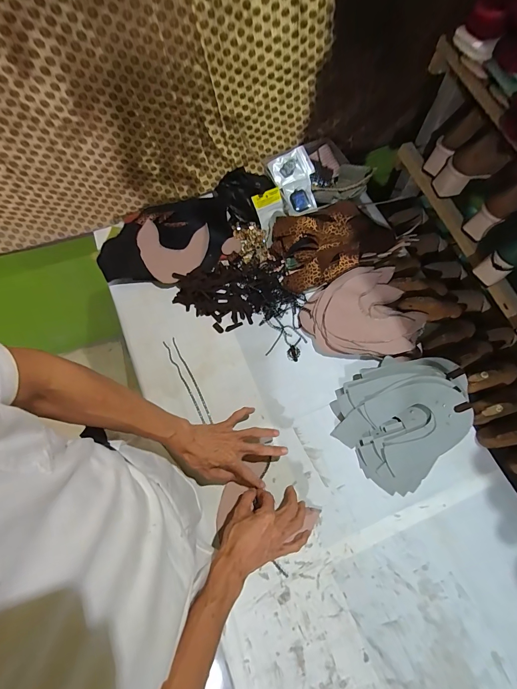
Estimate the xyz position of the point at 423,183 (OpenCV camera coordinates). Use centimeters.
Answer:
(38.0, -37.1, 73.8)

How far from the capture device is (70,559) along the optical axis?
23.3 cm

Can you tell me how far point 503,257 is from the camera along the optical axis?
54.8 centimetres

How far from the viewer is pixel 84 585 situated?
23.2cm

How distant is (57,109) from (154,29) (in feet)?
0.816

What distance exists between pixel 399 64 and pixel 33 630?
110.5 cm

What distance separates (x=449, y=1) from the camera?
646 mm

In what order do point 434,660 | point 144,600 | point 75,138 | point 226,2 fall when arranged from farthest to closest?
point 75,138 → point 226,2 → point 434,660 → point 144,600

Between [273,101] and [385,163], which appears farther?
[385,163]

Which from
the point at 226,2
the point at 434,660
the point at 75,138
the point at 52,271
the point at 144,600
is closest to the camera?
the point at 144,600

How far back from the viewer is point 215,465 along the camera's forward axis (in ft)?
1.751

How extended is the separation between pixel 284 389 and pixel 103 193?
70.6 cm

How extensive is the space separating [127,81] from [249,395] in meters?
0.681

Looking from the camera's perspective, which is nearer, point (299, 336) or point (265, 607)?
point (265, 607)

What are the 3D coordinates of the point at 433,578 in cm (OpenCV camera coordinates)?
(29.8, 39.8, 54.5)

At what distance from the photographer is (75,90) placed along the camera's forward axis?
628mm

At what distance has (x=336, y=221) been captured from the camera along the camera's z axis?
72.0 cm

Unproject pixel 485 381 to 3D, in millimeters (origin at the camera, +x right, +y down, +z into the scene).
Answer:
(438, 70, 616)

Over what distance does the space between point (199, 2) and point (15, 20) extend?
11.99 inches

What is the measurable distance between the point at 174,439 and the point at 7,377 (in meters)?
0.252

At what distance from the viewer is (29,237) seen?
87.8 centimetres

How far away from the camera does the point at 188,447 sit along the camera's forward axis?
0.514m

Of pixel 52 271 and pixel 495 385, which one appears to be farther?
pixel 52 271
